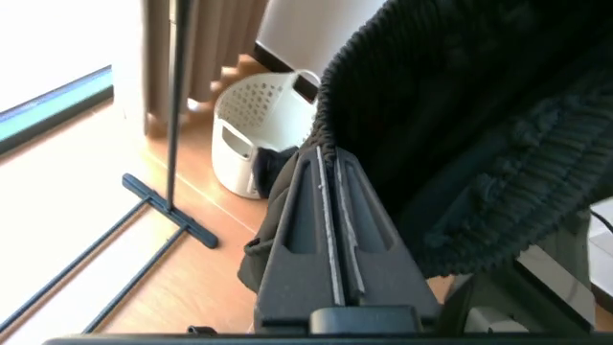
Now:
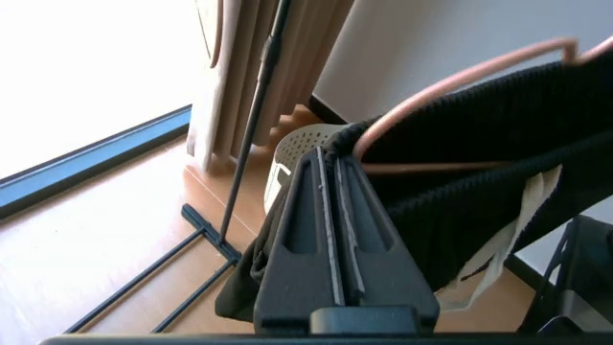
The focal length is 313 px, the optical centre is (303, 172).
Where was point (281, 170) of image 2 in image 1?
[224, 128]
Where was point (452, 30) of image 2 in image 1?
out of view
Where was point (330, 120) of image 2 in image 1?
[277, 69]
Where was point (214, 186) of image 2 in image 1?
[156, 150]
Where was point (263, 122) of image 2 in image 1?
[201, 76]
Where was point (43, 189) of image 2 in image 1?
out of view
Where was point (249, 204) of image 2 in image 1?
[196, 165]
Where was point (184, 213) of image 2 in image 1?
[125, 183]
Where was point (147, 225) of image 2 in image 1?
[84, 200]
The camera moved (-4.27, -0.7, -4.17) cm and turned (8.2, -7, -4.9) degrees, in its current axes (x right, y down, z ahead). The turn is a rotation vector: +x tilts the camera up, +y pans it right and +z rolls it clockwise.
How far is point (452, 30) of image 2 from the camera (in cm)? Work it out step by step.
In image 1: out of view, so can't triangulate
Depth ≈ 124.7 cm
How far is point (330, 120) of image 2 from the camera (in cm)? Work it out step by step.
In image 1: (277, 69)
Lens distortion: small
With the camera's turn undone = (277, 69) rotated by (-8.2, 7, 4.9) degrees = (322, 117)
Shift in x = 322 - 330 = -8 px, too small to triangulate
Depth ≈ 176.3 cm
